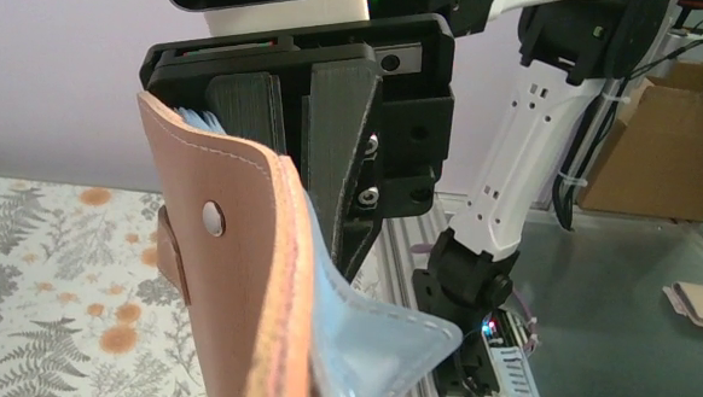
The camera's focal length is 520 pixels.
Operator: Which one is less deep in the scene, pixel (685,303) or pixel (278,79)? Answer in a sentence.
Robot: Pixel (278,79) is nearer.
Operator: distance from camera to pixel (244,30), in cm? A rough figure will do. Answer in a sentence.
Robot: I'd estimate 17 centimetres.
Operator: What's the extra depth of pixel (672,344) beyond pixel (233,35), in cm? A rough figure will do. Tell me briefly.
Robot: Something like 55 centimetres.
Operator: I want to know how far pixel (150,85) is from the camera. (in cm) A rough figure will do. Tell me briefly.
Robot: About 15 centimetres.
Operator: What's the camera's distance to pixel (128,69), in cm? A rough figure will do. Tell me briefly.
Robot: 76 centimetres from the camera.
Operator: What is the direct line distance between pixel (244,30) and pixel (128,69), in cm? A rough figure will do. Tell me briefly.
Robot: Close to 68 centimetres.
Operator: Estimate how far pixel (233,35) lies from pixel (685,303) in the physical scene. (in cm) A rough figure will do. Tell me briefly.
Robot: Roughly 81 centimetres in a straight line.
